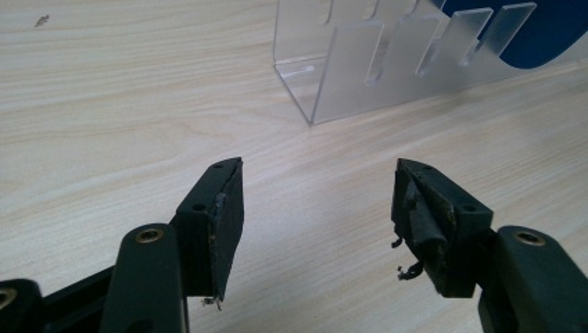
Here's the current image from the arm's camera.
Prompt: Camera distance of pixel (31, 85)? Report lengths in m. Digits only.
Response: 0.182

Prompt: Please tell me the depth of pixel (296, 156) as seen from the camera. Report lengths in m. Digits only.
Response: 0.177

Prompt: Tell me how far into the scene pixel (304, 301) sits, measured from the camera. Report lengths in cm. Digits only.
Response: 13.0

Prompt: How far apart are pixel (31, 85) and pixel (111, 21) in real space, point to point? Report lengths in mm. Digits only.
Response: 80

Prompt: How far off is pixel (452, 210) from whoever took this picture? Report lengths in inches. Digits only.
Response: 2.8

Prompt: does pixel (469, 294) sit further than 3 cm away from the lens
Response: Yes.

